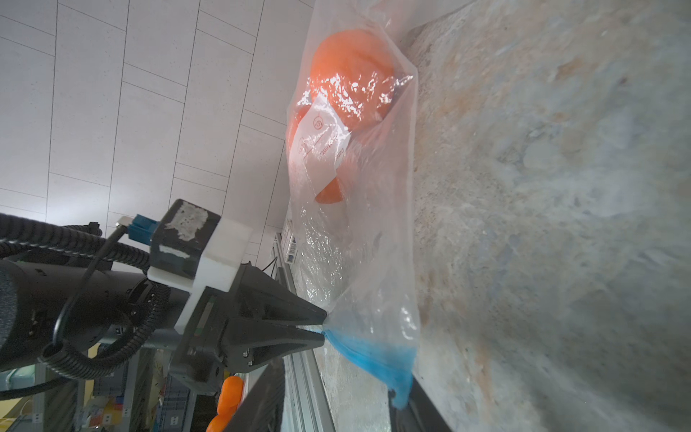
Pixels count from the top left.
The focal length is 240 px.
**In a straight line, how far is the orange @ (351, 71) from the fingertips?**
8.6 in

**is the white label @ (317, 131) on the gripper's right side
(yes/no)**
no

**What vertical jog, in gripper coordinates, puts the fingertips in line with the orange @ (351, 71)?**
up 4.2 in

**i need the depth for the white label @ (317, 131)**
9.7 in

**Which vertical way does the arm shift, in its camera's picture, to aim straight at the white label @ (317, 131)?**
up

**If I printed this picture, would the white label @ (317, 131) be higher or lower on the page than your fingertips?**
higher

